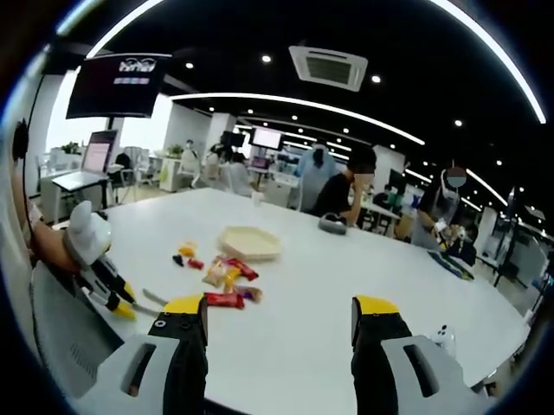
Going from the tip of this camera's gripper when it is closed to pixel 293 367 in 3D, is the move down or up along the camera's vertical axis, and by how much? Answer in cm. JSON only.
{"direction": "down", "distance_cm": 19.2}

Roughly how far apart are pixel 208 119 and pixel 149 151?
9.925 feet

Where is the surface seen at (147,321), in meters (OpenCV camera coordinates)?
(-0.232, 0.187, 0.216)

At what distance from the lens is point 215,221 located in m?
0.75

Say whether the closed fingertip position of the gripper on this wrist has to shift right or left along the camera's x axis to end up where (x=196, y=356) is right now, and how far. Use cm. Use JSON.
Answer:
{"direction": "left", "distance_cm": 4.9}

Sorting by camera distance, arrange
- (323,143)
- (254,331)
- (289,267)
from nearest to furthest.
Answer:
1. (254,331)
2. (289,267)
3. (323,143)

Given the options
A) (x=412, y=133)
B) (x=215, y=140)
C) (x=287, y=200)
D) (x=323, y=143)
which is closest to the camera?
(x=323, y=143)

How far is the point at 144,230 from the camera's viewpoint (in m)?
0.50

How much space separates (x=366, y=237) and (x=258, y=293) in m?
0.91

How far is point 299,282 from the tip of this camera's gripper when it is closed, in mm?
375

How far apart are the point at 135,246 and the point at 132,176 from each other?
90.76 inches

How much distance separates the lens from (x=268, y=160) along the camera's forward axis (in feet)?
10.38

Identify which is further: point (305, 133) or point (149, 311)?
point (305, 133)

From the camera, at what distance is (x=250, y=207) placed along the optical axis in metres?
1.10

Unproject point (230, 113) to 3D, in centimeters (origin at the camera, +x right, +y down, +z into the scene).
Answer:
(-174.1, -353.0, 555.0)

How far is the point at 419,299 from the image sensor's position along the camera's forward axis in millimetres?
448

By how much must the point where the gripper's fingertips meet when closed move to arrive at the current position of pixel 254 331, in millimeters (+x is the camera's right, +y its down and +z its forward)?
(-59, 158, 155)

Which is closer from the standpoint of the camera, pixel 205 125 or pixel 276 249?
pixel 276 249

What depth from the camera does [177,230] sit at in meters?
0.57

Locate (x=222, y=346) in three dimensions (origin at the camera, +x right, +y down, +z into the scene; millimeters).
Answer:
(-94, 216, 232)

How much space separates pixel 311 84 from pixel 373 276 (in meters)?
3.65

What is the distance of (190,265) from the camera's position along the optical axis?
16.37 inches

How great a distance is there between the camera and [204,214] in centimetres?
78.9

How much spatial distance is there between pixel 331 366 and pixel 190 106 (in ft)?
22.60

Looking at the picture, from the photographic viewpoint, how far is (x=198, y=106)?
503.0cm

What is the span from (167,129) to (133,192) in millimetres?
2657

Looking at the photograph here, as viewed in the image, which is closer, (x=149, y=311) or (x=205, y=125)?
(x=149, y=311)
